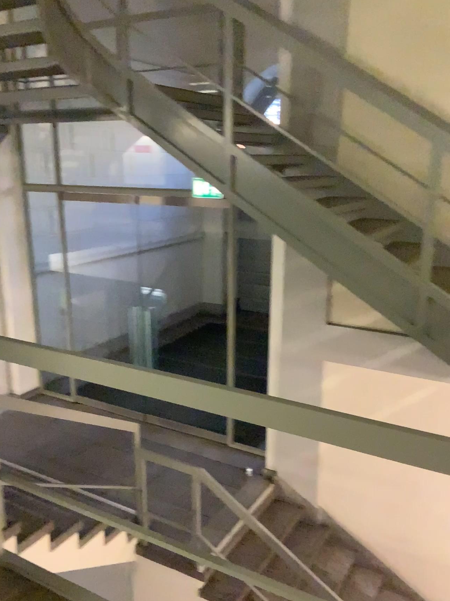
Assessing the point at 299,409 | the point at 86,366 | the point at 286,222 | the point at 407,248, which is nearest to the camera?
the point at 299,409

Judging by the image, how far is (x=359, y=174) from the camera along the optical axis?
4.87m

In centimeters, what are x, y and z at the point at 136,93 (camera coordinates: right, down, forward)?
(-61, -144, 389)

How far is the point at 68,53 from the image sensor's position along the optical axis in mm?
3936

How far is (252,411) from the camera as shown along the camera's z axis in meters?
1.47

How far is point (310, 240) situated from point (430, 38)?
6.95 feet

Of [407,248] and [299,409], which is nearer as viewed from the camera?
[299,409]

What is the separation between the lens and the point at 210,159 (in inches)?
148

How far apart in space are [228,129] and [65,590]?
277 cm

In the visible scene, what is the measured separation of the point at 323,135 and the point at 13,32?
8.48 ft

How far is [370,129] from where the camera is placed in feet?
15.4

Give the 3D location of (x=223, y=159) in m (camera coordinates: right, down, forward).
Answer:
(-0.01, -0.93, 3.69)

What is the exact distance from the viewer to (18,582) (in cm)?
203

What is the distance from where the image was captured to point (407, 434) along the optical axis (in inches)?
51.0

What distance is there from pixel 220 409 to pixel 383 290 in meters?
2.13

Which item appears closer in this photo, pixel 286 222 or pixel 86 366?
pixel 86 366

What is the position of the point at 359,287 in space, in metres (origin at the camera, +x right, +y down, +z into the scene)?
(0.82, -0.08, 3.43)

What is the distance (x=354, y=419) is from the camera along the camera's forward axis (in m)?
1.36

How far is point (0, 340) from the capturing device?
1929mm

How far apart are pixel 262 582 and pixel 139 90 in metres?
3.28

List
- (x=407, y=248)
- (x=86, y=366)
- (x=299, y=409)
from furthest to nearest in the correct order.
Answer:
(x=407, y=248) → (x=86, y=366) → (x=299, y=409)

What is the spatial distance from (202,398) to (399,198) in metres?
3.68
